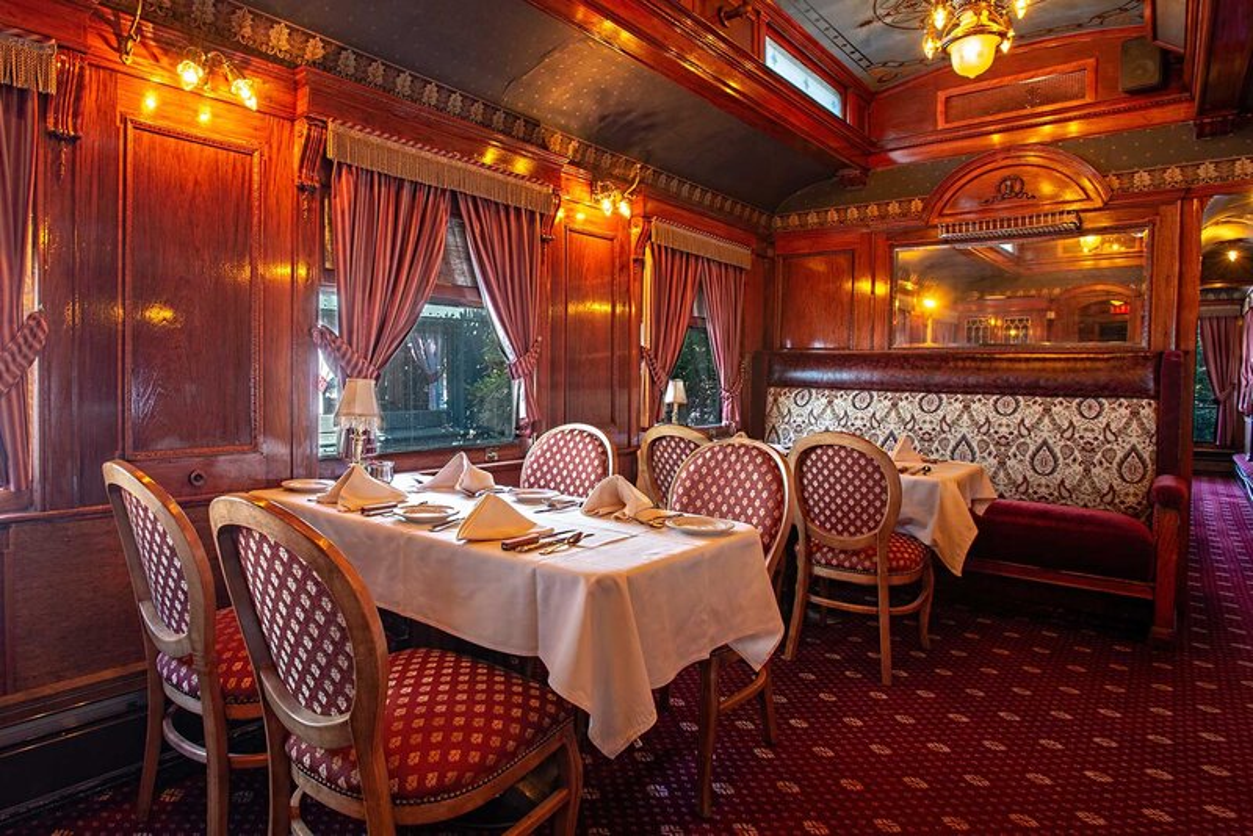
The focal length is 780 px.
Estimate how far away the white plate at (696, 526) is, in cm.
247.4
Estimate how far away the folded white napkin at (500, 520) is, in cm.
237.7
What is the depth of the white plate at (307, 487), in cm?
323.6
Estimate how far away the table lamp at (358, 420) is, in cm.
319.3
